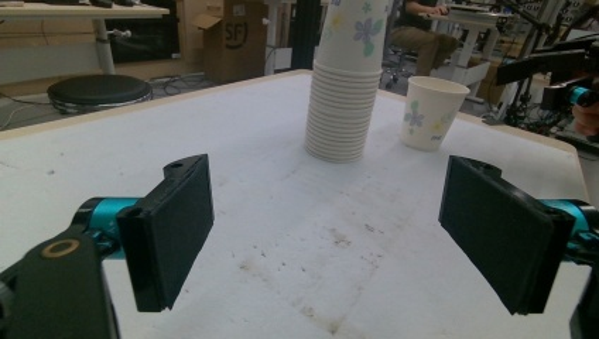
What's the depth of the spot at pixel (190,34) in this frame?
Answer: 2.721 meters.
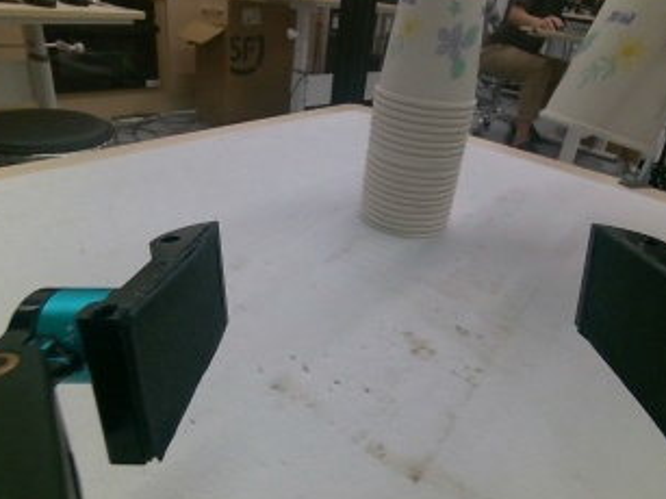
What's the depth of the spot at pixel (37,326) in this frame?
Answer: 0.075 meters.
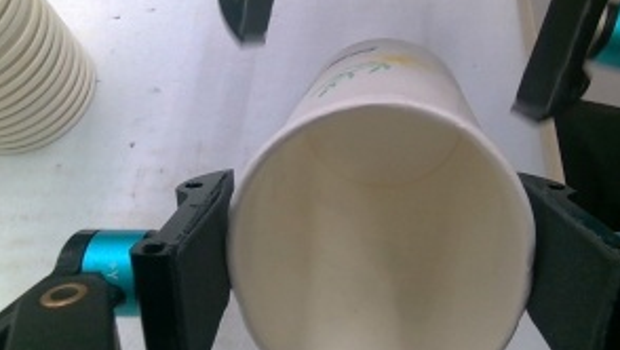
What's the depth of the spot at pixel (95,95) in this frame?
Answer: 0.242 meters.
